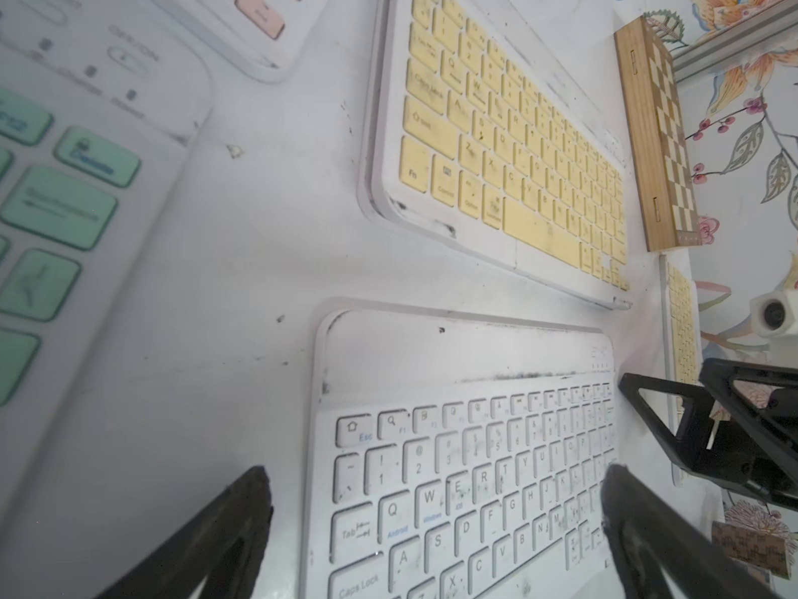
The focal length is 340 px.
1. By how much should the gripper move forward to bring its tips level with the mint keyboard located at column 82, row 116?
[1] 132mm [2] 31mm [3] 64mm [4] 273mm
[2] 31mm
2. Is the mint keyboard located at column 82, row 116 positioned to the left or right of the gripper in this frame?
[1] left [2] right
[1] left
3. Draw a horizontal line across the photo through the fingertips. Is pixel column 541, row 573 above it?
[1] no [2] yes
[1] no
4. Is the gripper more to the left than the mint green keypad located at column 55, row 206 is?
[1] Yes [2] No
[2] No
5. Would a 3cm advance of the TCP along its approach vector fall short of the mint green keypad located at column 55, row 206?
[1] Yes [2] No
[2] No
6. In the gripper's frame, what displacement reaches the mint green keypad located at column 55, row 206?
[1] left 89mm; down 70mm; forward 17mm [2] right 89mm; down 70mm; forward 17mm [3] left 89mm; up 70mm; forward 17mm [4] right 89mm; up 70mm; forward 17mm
[3] left 89mm; up 70mm; forward 17mm
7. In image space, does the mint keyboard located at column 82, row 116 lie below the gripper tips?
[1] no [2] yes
[1] no
